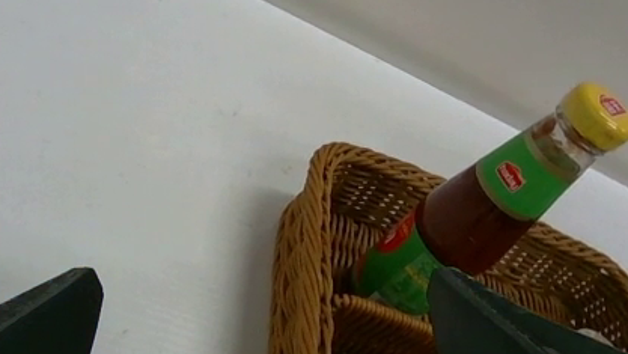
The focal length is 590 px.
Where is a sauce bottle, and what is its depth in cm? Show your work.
Pixel: (476, 214)
Edges: (464, 171), (522, 234)
Apparent size = sqrt((522 - 464)^2 + (234 - 171)^2) = 86 px
Physical size ≈ 4.3 cm
Depth = focal length * physical size / apparent size = 590 * 4.3 / 86 = 29.5 cm
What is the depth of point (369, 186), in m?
0.40
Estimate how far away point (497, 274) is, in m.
0.46
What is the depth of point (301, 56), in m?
0.54
